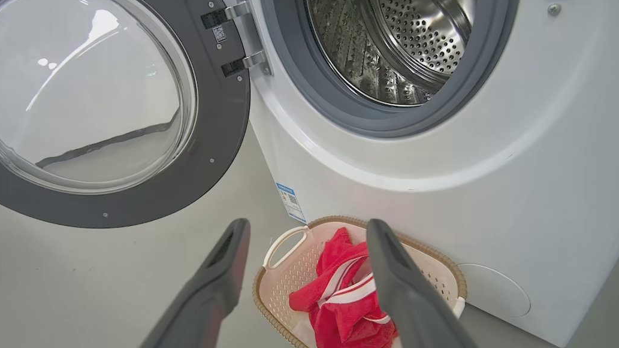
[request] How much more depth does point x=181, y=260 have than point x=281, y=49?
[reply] About 29.8 cm
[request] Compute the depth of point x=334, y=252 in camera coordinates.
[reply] About 45.7 cm
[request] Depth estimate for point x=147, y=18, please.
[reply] About 38.5 cm
